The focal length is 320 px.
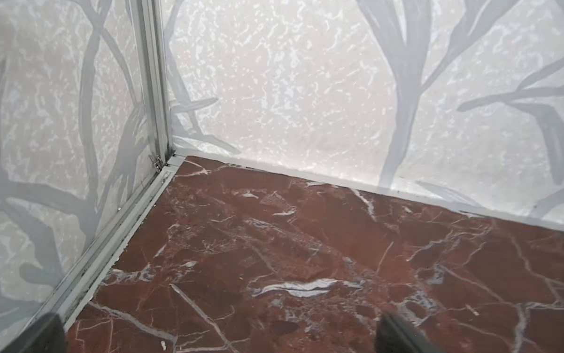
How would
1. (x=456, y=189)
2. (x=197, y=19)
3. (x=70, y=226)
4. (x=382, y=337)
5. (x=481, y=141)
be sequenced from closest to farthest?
1. (x=382, y=337)
2. (x=70, y=226)
3. (x=197, y=19)
4. (x=481, y=141)
5. (x=456, y=189)

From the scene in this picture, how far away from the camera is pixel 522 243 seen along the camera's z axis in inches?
18.87

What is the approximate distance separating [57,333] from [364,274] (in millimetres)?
361

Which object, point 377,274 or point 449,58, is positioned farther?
point 449,58

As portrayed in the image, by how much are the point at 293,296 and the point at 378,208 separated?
196 millimetres

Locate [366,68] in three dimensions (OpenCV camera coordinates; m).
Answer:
(0.112, -0.142, 0.462)

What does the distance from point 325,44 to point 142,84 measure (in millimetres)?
290

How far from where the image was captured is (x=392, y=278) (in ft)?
1.332

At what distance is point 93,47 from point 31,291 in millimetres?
288

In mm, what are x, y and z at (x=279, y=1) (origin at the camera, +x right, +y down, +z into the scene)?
(-5, -223, 423)

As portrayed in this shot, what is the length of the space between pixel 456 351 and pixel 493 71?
312 mm

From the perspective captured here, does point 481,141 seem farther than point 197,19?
Yes

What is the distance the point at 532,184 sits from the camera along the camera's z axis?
1.727 ft

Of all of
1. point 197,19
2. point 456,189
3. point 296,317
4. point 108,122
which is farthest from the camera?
point 456,189

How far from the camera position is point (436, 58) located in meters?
0.446

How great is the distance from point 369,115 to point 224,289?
1.030 ft

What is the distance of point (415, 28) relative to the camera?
428 mm

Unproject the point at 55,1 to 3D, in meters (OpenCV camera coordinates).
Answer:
(-0.242, -0.175, 0.286)

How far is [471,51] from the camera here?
1.436ft

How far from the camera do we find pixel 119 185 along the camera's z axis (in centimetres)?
47.3

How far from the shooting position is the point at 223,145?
564mm

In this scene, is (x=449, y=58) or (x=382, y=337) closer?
(x=382, y=337)

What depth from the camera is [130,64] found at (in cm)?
43.7
